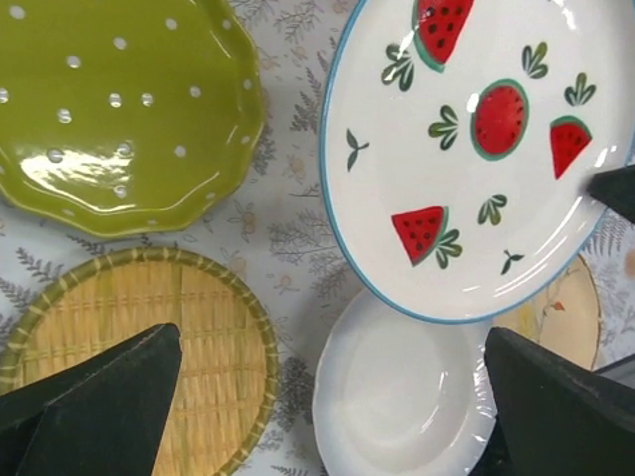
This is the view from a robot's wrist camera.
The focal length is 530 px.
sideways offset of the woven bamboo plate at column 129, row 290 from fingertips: 0.13 meters left.
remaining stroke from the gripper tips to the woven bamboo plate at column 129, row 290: 0.13 meters.
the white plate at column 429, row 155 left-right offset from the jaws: 0.05 meters right.
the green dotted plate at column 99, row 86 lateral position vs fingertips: 0.15 meters left.
